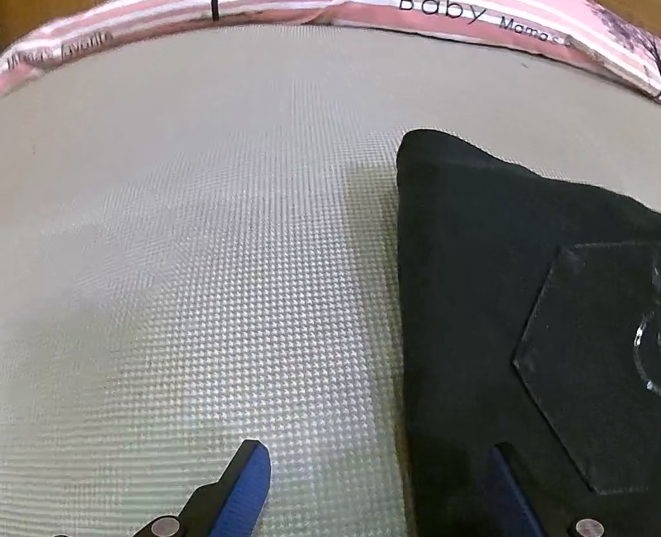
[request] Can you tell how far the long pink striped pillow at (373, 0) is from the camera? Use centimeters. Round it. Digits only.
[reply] 35
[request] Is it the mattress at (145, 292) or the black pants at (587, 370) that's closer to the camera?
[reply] black pants
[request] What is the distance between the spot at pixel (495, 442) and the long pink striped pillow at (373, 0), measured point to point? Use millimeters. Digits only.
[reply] 416
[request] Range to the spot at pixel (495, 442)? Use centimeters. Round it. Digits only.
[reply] 12
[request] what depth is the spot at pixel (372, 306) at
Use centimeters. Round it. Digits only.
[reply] 18
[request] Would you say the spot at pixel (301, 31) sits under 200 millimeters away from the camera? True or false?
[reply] false
